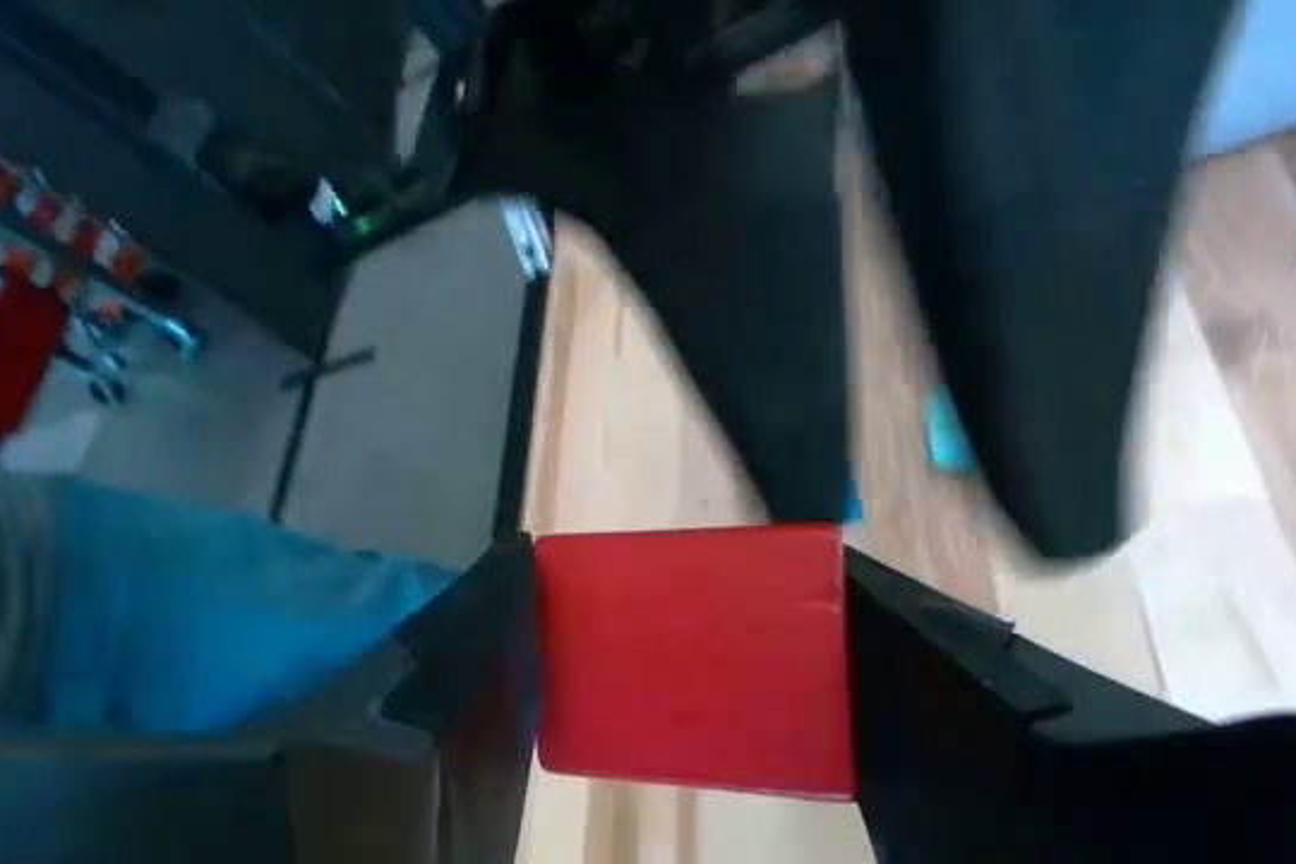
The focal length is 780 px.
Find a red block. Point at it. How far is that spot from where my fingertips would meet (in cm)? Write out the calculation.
Where the fingertips would meet: at (678, 569), depth ≈ 10.9 cm
Red block: at (692, 615), depth ≈ 9.2 cm
Forward = object depth - fingertip depth = 9.2 - 10.9 = -1.7 cm
Right of the fingertips ≈ 0.0 cm
Down from the fingertips ≈ 0.3 cm
Distance = sqrt(forward^2 + right^2 + down^2) = sqrt((-1.7)^2 + 0.0^2 + 0.3^2) = 1.7 cm
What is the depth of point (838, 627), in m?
0.088
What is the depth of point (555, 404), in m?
0.463
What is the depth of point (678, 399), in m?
0.413
